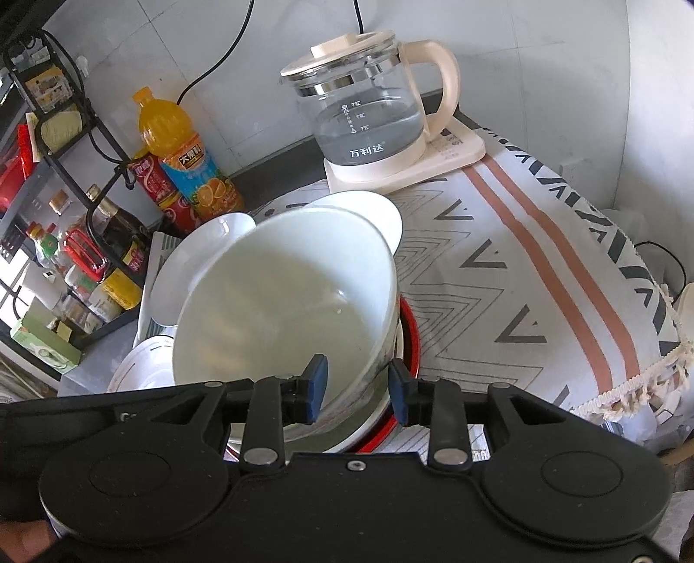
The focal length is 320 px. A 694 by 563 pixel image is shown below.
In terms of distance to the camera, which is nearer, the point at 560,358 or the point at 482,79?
the point at 560,358

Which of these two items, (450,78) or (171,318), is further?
(171,318)

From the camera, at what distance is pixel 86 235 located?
364 mm

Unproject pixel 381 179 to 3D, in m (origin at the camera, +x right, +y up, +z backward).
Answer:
(0.031, 0.137, -0.397)

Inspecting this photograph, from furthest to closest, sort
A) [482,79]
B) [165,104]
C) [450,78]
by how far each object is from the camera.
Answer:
[482,79] > [165,104] > [450,78]

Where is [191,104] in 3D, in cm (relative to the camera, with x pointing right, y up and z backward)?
(-28.1, 30.9, -42.9)

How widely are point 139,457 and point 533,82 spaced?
75.8 centimetres

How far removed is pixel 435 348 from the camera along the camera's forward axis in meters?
0.266

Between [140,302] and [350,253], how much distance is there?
0.447m

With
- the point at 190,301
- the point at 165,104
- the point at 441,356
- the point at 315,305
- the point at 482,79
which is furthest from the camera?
the point at 482,79

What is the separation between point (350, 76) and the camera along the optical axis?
0.299m

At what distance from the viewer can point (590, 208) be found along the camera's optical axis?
0.287 meters

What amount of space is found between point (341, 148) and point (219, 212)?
25.4cm

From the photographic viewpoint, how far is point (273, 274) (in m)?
0.207

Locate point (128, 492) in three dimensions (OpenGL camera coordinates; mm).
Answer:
(-41, -37, -37)

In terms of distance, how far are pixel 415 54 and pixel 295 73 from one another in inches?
5.71

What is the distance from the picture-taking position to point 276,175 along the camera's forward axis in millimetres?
540

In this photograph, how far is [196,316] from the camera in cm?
18.4

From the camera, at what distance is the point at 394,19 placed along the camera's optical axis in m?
0.389

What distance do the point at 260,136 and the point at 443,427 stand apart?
1.855 ft

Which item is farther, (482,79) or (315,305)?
(482,79)

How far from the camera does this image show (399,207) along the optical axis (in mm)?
388

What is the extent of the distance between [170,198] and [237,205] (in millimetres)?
126
